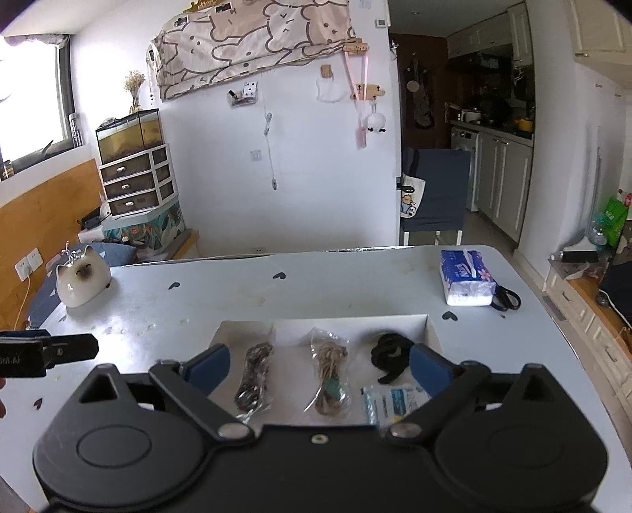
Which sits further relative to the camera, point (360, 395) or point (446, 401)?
point (360, 395)

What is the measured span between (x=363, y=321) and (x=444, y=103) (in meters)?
3.493

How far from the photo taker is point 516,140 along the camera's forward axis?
1.674 metres

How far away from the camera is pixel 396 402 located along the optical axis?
13.09 inches

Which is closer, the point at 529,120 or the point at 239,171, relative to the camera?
the point at 239,171

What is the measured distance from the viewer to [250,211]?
148.5cm

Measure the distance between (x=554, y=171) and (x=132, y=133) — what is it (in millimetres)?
2346

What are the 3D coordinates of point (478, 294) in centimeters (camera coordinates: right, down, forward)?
(27.6, 3.5, 46.9)

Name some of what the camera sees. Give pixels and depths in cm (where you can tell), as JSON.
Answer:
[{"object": "cat figurine", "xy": [81, 280], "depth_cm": 57.6}, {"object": "tan bagged cord", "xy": [330, 373]}, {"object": "blue-and-white packet", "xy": [395, 401], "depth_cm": 33.5}, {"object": "white tray", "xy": [429, 326], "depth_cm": 40.2}, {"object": "black strap", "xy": [389, 353], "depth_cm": 39.0}, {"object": "dark bagged cord", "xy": [255, 369]}]

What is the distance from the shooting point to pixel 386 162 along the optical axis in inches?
52.10

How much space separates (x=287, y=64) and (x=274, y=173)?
0.549 m

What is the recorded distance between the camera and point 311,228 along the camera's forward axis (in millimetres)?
1525

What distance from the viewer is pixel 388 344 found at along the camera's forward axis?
0.395 m

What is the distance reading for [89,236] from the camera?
3.899 ft

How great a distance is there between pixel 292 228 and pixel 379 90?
0.822 meters

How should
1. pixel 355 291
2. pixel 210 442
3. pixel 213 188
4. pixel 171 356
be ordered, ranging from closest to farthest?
pixel 210 442, pixel 171 356, pixel 355 291, pixel 213 188

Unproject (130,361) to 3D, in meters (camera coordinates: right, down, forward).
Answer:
(-0.350, 0.158, 0.435)

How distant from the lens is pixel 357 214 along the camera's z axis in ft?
4.862
